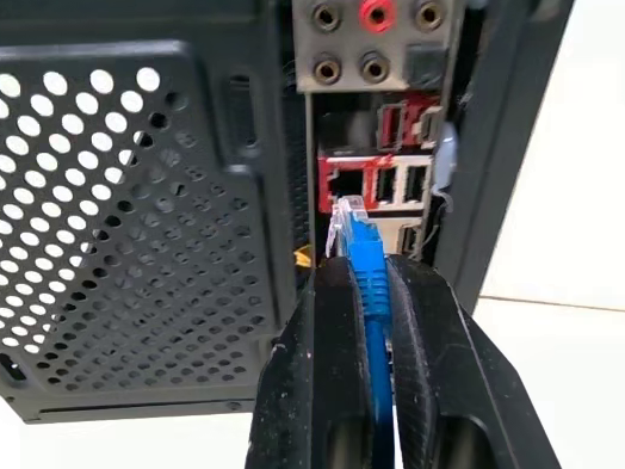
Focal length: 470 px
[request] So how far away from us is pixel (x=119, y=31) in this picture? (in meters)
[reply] The depth is 0.103 m.
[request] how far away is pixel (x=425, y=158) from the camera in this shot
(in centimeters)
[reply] Maybe 13.1 cm.
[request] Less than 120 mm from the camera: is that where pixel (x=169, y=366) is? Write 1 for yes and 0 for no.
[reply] 0
